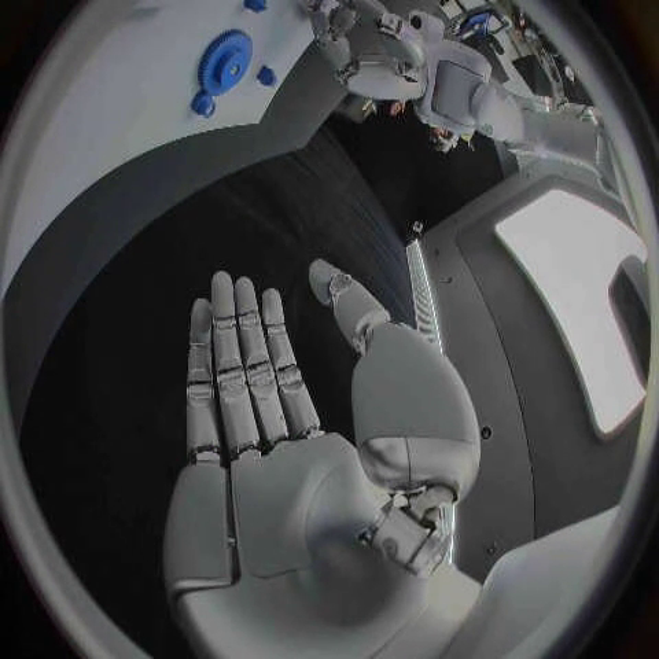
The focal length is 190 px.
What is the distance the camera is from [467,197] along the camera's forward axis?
74.90 inches

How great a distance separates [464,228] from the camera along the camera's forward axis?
186.0cm

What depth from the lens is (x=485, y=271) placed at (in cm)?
140.8

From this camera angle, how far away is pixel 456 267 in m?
1.78

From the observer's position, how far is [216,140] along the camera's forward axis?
0.19 metres

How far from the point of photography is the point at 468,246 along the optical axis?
1713mm

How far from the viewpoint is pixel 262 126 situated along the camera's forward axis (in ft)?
0.87
